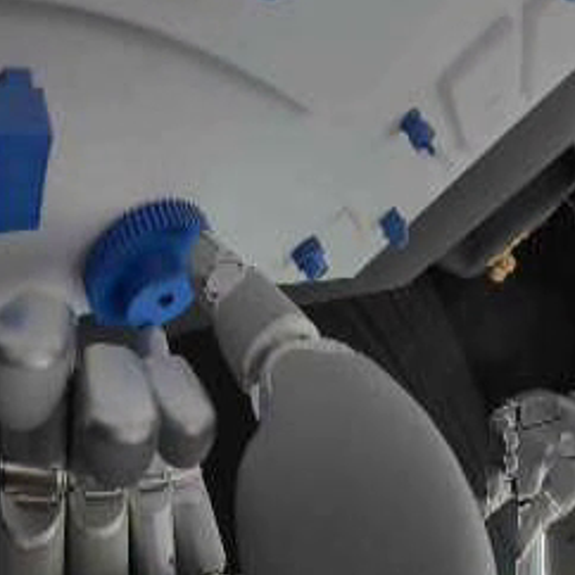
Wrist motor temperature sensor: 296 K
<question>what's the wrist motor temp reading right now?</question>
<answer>The wrist motor temperature reads 296 K.</answer>
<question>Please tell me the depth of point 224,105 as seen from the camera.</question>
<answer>0.107 metres</answer>
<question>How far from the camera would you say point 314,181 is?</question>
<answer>0.179 metres</answer>
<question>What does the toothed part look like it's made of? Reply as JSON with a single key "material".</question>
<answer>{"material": "plastic"}</answer>
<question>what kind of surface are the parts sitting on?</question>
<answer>A smooth, light grey surface</answer>
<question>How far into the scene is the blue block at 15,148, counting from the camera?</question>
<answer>0.046 metres</answer>
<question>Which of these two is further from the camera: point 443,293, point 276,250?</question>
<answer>point 443,293</answer>
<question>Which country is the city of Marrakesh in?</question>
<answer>Morocco</answer>
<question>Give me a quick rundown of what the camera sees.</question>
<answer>A grey robotic hand is holding a blue gear between its thumb and fingers. Several other blue parts are on a light grey surface behind it, and part of another robotic hand shows at the lower right. The area below the surface is dark.</answer>
